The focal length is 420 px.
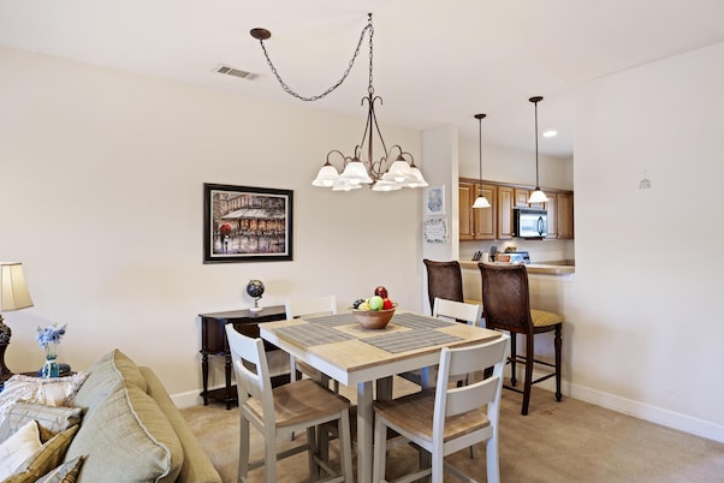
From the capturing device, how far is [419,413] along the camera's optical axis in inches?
78.9

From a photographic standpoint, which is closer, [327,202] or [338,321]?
[338,321]

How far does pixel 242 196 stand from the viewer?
3649 millimetres

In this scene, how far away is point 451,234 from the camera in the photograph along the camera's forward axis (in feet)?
15.0

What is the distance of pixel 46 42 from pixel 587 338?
14.7 ft

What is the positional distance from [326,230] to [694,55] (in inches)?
124

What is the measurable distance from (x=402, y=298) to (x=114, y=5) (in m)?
3.58

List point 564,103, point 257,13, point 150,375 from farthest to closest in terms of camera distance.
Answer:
1. point 564,103
2. point 257,13
3. point 150,375

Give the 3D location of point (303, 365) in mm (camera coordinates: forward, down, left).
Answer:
(2819, 832, 389)

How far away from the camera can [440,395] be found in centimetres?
173

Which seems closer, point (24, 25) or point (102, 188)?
point (24, 25)

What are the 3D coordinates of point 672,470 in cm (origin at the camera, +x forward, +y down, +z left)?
(240, 132, -179)

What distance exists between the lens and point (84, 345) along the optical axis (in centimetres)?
301

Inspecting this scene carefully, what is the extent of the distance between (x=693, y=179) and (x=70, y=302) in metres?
4.39

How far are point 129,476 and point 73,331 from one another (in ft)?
7.90

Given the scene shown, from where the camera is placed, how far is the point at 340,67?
315cm

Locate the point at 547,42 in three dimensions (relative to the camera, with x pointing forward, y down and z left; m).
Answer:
(2.75, -1.30, -1.22)

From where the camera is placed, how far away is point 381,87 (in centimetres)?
354

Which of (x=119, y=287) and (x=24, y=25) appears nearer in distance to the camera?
(x=24, y=25)

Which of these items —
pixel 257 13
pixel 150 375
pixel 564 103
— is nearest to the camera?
pixel 150 375

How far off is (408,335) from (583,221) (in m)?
2.09

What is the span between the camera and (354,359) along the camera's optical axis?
1848 millimetres

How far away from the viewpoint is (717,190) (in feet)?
9.07
